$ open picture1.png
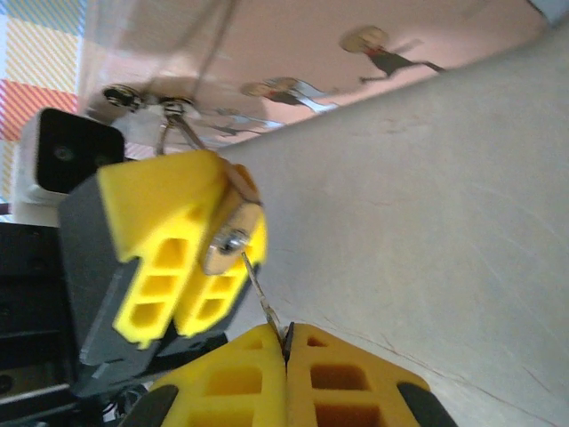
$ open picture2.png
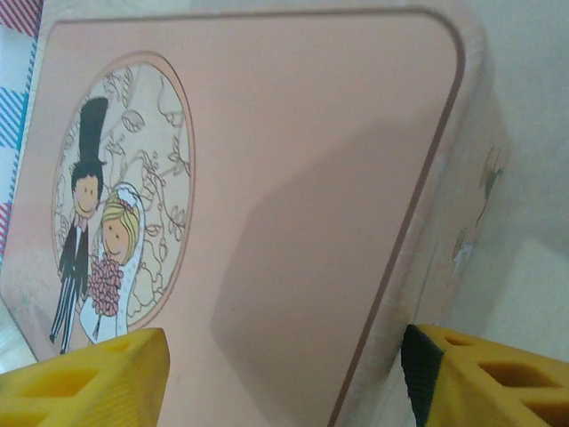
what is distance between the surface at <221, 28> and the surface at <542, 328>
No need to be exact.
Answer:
distance from the surface at <221, 28> to the surface at <542, 328> is roughly 152 mm
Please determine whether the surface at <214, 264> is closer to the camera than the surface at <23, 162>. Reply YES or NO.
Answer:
YES.
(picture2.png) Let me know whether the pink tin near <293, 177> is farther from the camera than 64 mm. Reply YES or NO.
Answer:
YES.
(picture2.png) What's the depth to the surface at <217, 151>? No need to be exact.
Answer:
The surface at <217, 151> appears at a camera distance of 108 mm.
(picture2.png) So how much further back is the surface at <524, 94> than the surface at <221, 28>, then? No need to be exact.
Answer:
The additional distance from the camera to the surface at <524, 94>, beyond the surface at <221, 28>, is 21 mm.
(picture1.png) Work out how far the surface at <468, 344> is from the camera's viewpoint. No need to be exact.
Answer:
The surface at <468, 344> lies at roughly 104 mm from the camera.
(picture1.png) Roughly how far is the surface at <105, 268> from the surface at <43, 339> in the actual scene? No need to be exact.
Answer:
Measured in 3D, the distance from the surface at <105, 268> to the surface at <43, 339> is 51 mm.
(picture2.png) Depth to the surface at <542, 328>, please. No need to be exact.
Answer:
From the lens, the surface at <542, 328> is about 124 mm away.
